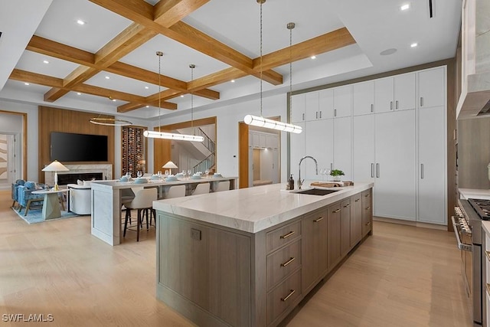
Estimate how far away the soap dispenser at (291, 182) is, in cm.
316.0
